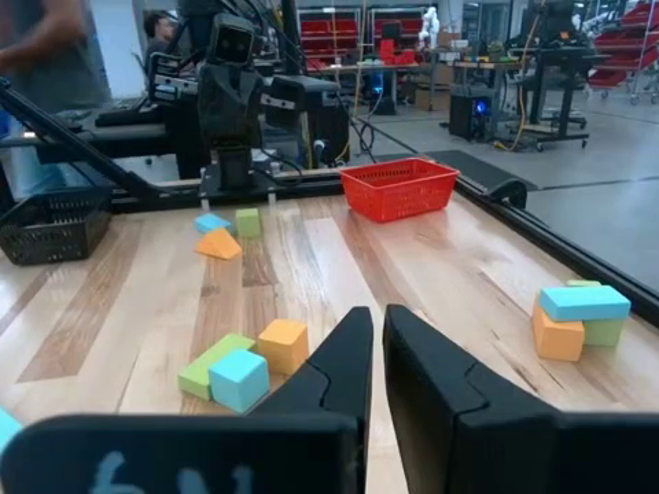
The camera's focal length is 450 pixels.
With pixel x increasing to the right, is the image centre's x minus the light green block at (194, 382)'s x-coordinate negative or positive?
positive
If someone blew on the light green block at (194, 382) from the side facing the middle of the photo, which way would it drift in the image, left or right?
left
